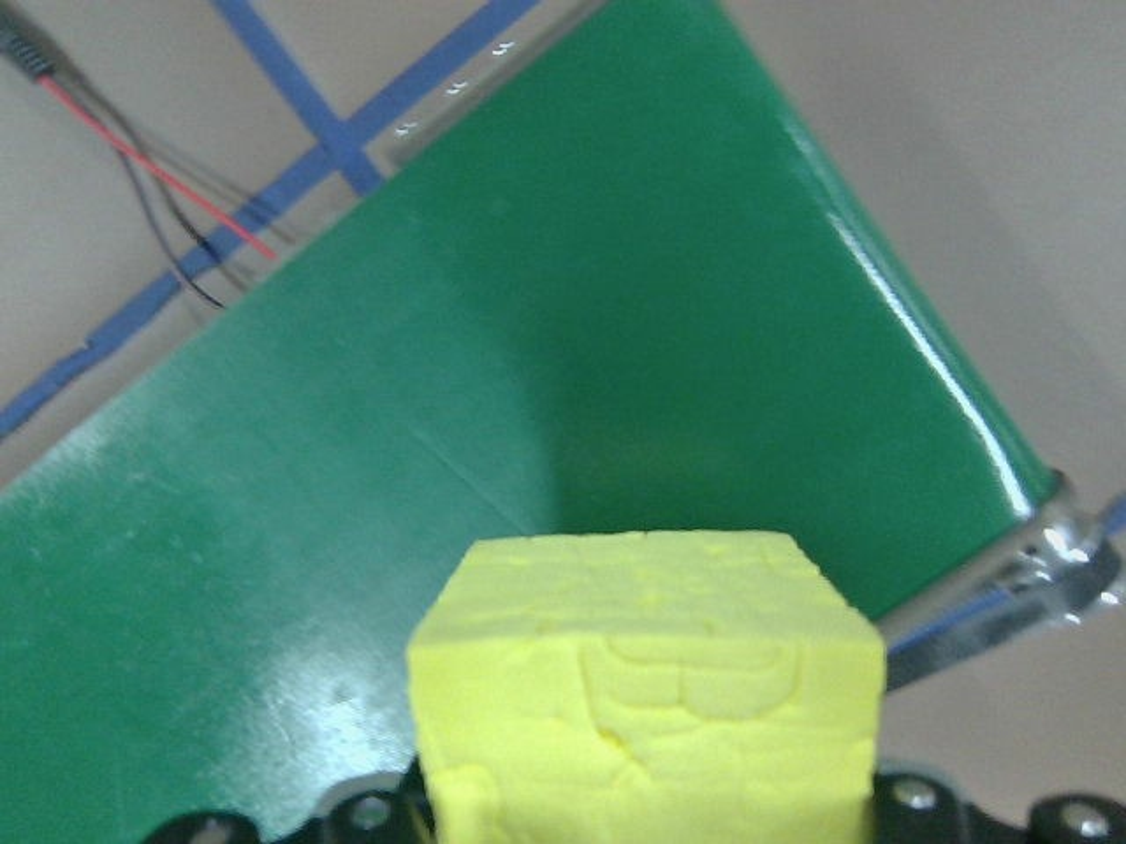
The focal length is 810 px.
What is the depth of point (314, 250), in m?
0.19
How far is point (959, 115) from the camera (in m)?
0.24
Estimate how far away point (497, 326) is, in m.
0.19
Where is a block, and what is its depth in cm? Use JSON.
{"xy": [553, 649], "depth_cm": 10.8}
